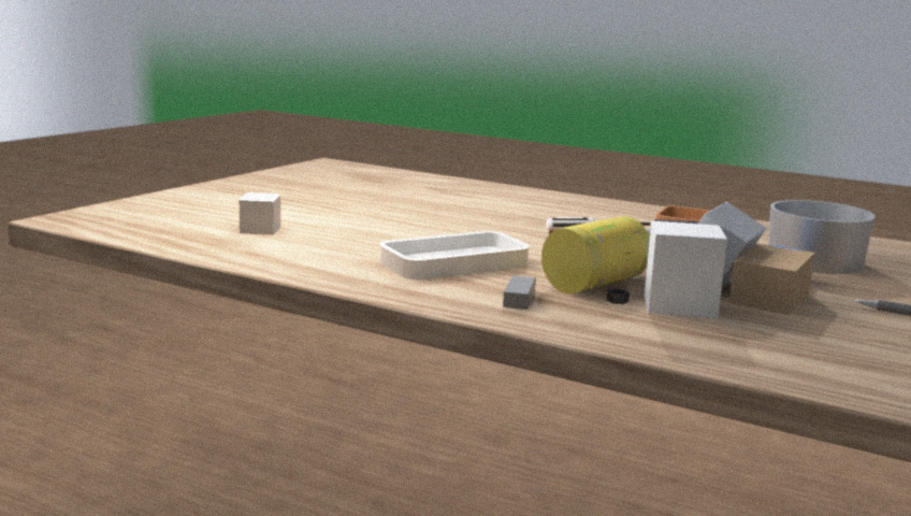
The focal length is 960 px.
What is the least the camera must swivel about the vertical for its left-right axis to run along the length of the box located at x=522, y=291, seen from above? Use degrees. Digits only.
78
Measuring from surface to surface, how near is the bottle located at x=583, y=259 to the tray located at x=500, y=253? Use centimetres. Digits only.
5.7
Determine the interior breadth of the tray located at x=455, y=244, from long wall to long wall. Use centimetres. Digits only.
7.5
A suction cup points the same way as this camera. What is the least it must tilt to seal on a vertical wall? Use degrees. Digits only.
15
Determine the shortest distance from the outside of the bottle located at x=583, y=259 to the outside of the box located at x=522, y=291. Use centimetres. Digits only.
2.2
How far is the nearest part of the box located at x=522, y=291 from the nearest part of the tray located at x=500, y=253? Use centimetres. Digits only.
6.7
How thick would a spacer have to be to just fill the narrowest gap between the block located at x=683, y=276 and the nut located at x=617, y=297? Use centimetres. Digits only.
1.7
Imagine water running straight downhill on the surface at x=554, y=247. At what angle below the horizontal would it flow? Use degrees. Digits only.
90
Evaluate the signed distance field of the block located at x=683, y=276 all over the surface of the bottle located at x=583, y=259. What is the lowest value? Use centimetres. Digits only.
2.2
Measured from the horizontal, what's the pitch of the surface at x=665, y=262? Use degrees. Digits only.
90
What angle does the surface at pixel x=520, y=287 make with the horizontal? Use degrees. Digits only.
1
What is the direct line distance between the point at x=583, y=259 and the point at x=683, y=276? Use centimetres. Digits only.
9.8
